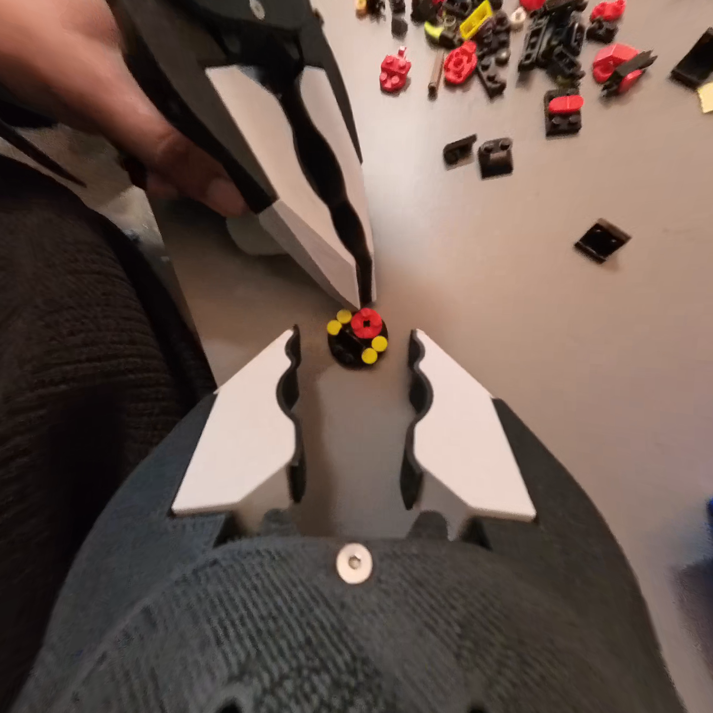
<question>What depth does the camera see pixel 174,517 at, in inches? Digits only.</question>
<answer>2.4</answer>
<question>From this vantage point, how far off is pixel 82,234, in inches? Digits only.</question>
<answer>5.9</answer>
<question>Please report the distance between the lens and pixel 453,241. Answer in inches. Digits only.</question>
<answer>6.4</answer>
<question>distance from camera to pixel 299,244, in inches? Digits only.</question>
<answer>4.8</answer>
<question>Please give distance of pixel 299,244 from pixel 394,210. Answer in inches. Digits only.</question>
<answer>2.9</answer>
<question>dist pixel 174,517 to pixel 82,234, in inches? Digits only.</question>
<answer>6.4</answer>
